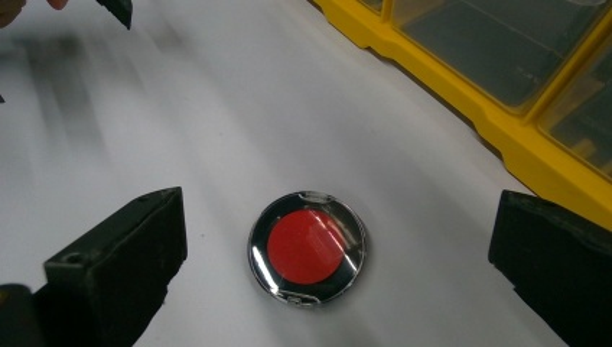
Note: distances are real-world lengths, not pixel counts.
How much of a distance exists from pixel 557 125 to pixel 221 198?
191 mm

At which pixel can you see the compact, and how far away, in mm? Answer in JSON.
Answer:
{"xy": [308, 246], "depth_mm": 166}

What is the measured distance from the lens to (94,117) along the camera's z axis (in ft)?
0.783

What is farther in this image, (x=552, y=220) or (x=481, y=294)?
(x=481, y=294)

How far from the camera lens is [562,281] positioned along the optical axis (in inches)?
2.74

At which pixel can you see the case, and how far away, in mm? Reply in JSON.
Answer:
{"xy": [477, 101], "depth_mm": 191}

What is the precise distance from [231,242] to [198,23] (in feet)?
0.724

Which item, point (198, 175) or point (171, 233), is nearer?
point (171, 233)

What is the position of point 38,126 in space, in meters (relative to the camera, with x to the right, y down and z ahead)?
(-0.204, -0.036, 0.238)

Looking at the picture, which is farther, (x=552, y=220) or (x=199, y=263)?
(x=199, y=263)

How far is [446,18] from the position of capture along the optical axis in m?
0.189

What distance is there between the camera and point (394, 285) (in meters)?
0.160

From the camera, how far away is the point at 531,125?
17.5 centimetres

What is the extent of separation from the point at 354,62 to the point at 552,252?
0.680 feet

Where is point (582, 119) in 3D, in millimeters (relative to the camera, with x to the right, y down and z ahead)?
(135, -26, 152)

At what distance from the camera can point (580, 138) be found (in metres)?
0.158

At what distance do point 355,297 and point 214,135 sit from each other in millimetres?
141

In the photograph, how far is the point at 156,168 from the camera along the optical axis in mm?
209

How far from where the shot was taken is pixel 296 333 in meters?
0.151
